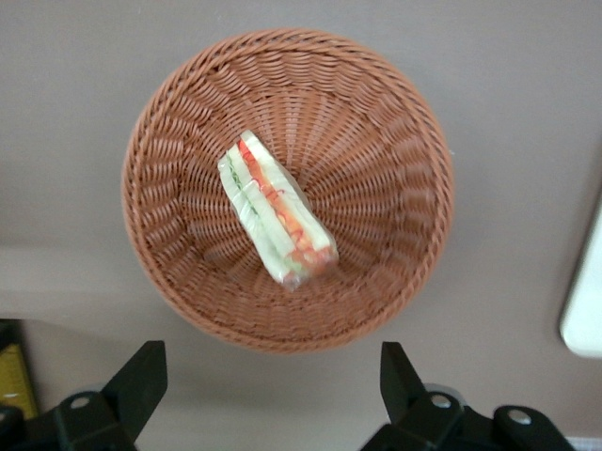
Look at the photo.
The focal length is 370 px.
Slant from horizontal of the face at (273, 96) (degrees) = 1 deg
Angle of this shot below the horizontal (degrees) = 73 deg
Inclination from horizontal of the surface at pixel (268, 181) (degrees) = 49 deg
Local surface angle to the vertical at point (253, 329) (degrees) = 27 deg
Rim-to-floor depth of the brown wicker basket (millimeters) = 45 mm
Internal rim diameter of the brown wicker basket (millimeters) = 272 mm
